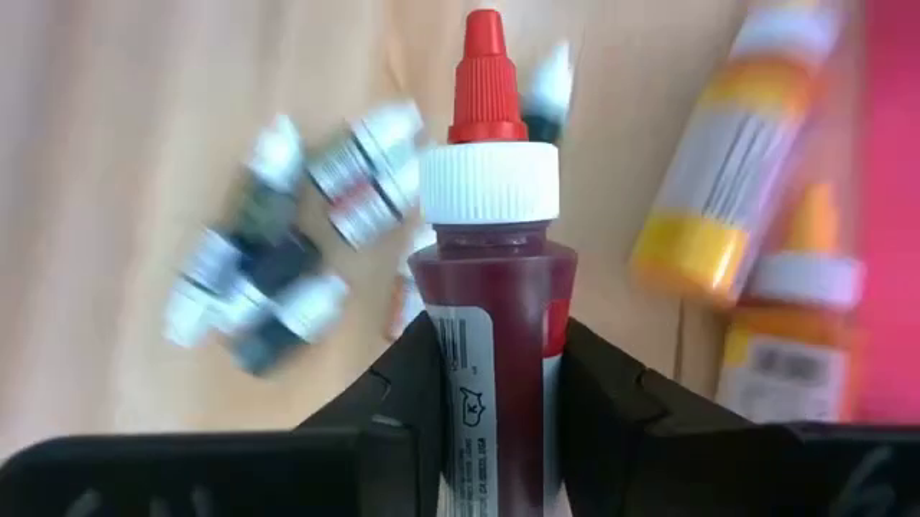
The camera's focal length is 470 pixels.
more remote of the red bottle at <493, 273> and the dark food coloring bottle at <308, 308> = dark food coloring bottle
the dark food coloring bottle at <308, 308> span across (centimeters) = 1.9
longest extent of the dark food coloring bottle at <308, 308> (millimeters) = 47
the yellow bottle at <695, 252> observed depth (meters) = 0.137
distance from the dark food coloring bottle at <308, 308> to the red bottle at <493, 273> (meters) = 0.115
